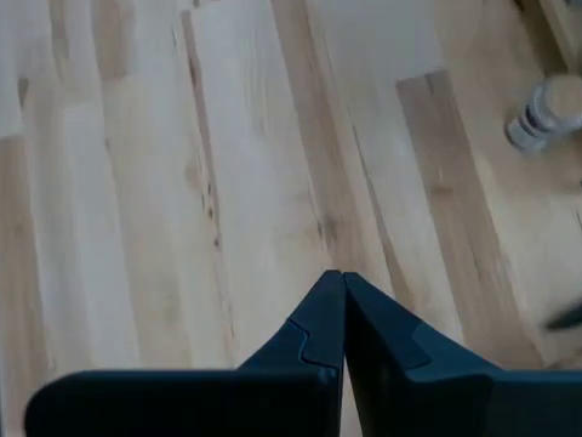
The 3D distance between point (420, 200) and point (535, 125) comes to 0.096 meters.
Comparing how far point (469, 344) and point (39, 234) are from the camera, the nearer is point (469, 344).
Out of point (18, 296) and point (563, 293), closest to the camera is point (563, 293).
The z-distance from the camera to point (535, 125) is 0.266 meters.
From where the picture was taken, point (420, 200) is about 0.312 meters away.
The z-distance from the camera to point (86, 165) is 0.372 meters.
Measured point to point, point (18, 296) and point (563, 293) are 0.462 meters apart.
